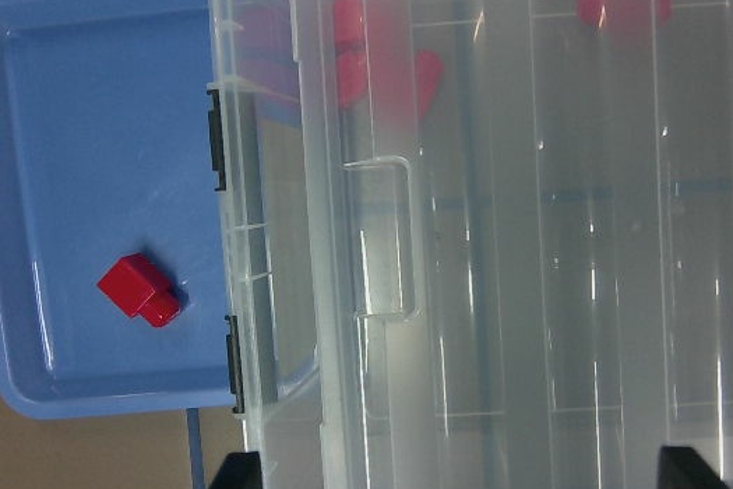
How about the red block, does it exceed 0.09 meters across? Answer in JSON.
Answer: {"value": false}
